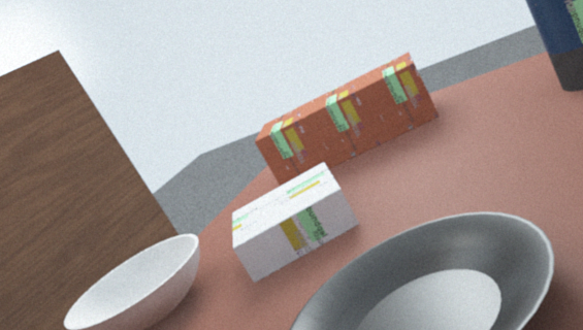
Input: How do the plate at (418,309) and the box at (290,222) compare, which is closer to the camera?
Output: Pretty sure it's the plate.
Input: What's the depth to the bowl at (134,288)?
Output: I'd say 67.0 cm.
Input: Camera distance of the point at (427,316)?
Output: It's 37.4 cm away.
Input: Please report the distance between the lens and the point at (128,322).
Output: Estimated at 55.9 cm.
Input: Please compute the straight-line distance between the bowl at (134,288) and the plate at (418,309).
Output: Estimated: 37.5 cm.
